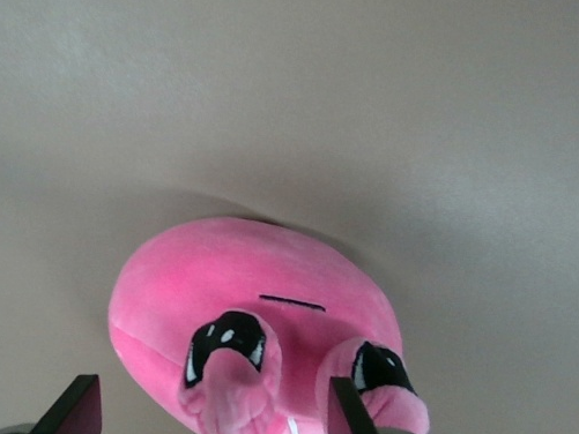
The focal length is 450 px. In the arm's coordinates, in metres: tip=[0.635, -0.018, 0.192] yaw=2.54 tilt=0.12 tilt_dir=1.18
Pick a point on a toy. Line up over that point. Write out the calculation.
Toy: pixel (239, 314)
Going straight down, the gripper lands at: (214, 391)
Gap right in the image ≈ 0.011 m
Gap up in the image ≈ 0.019 m
Image right, in the arm's axes = (cos(yaw), sin(yaw)) = (cos(2.54), sin(2.54)) = (-0.824, 0.566)
Image up, in the arm's axes = (-sin(yaw), cos(yaw)) = (-0.566, -0.824)
Move = gap right · image right + gap up · image up = 0.011 · (-0.824, 0.566) + 0.019 · (-0.566, -0.824) = (-0.020, -0.009) m
Goal = tip + move = (0.635, -0.018) + (-0.020, -0.009) = (0.615, -0.027) m
Length of the move = √((-0.020)² + (-0.009)²) = 0.022 m
Lined up before moving (within 0.02 m)? 0.022 ≥ 0.02, so no
